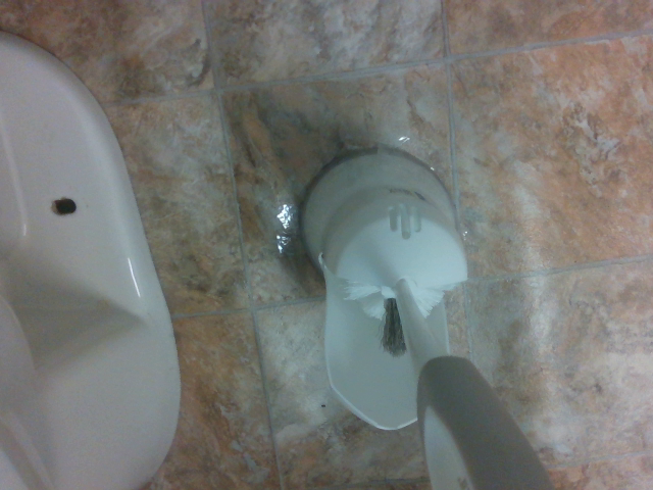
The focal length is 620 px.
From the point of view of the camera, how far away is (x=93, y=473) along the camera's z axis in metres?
0.473

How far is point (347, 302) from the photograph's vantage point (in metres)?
0.435

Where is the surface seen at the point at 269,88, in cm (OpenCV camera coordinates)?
(-4.8, -12.4, 50.9)

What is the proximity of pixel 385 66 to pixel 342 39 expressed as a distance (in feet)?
0.134

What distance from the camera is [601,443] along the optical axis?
1.944 ft

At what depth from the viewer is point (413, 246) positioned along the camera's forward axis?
36.9cm

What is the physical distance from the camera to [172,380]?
1.843ft

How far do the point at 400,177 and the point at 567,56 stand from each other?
17.7 cm

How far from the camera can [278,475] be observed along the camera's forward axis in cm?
59.6

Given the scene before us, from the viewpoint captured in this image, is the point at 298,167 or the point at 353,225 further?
the point at 298,167

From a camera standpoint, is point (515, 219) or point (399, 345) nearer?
point (399, 345)

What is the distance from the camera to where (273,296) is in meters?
0.555

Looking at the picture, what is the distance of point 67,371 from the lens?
17.80 inches

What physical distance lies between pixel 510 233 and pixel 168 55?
1.058ft

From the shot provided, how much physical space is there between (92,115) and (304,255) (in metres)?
0.209

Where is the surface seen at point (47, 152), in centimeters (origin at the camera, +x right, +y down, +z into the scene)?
(-22.8, -7.0, 50.7)

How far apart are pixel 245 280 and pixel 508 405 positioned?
27.2cm

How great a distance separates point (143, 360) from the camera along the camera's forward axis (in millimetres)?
525

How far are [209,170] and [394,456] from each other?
0.319 meters

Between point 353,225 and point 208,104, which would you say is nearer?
point 353,225

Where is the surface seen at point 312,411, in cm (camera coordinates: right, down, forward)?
(-1.5, 16.2, 58.2)
